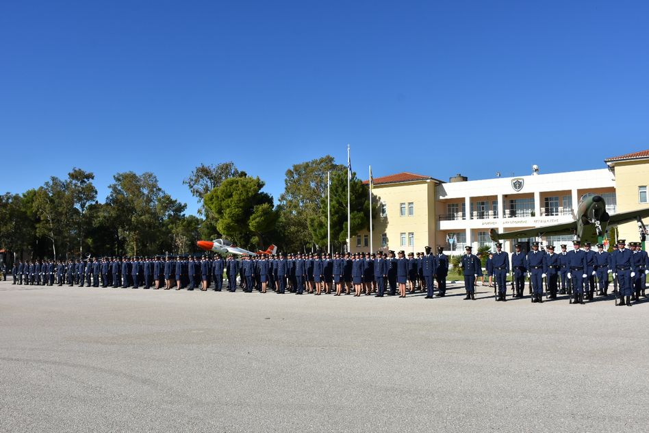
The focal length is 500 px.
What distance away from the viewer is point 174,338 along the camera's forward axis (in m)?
8.81

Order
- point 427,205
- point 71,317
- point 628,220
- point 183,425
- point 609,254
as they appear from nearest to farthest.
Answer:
point 183,425
point 71,317
point 609,254
point 628,220
point 427,205

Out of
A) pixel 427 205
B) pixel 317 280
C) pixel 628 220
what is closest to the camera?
pixel 317 280

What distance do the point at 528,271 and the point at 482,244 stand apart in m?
32.2

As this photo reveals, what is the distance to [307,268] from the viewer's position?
2081cm

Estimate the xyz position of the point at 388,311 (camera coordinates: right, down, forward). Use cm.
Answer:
(166, 246, 1307)

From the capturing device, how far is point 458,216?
4900 centimetres

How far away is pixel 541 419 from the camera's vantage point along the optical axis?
442cm

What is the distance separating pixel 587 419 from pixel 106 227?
195ft

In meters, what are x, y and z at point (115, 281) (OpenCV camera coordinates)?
(-11.36, 3.55, 27.33)

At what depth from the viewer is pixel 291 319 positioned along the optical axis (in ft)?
37.4

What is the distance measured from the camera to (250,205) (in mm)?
49562

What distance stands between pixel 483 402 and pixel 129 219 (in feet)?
188

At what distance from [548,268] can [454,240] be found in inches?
1299

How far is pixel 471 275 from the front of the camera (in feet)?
55.5

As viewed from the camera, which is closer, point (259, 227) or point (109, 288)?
point (109, 288)

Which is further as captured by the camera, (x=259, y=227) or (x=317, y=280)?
(x=259, y=227)

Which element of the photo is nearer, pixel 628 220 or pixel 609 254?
pixel 609 254

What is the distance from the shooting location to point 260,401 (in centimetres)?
502

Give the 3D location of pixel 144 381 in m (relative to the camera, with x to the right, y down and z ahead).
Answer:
(-2.09, 1.91, 5.85)

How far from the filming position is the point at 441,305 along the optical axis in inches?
569

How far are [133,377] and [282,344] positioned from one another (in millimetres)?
2612

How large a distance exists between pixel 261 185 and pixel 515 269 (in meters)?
36.7
